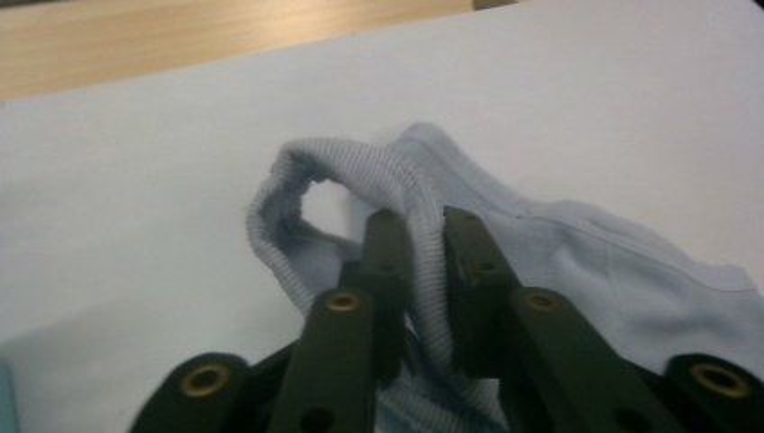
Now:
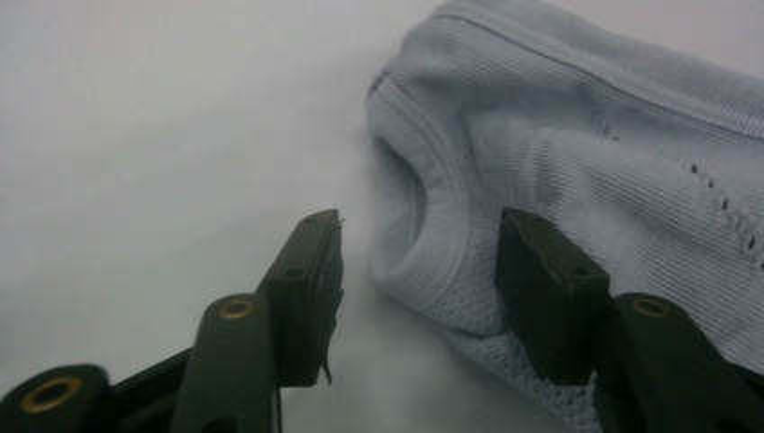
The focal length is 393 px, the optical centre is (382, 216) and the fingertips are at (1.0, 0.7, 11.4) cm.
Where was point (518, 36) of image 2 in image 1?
[445, 162]
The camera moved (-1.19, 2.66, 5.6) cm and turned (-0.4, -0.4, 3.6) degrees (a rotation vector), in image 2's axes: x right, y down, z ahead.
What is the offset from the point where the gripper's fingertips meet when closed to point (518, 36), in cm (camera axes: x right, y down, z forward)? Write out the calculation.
In image 1: (445, 162)
Lens distortion: small
Without the rotation = (445, 162) rotated by (0.4, 0.4, -3.6) degrees = (444, 155)
Parallax in y = 155 − 36 = 119 px
Pixels from centre = 155 − 216 = -61 px
Depth = (focal length × move down − pixels from centre × move ahead) ÷ parallax = (393 × 2.66 − (-61) × 5.6) ÷ 119 = (1045.38 − (-341.6)) ÷ 119 = 1386.98 ÷ 119 = 11.7 cm
Right of the camera = (x − centre x) × depth ÷ focal length = (518 − 382) × 11.7 ÷ 393 = 4.0 cm
Down from the camera = (y − centre y) × depth ÷ focal length = (36 − 216) × 11.7 ÷ 393 = -5.4 cm
From the fingertips = (right, down, depth) − fingertips = (4.0, -5.4, 11.7) − (1.0, 0.7, 11.4) = (3.0, -6.1, 0.3) cm
Between the fingers? no
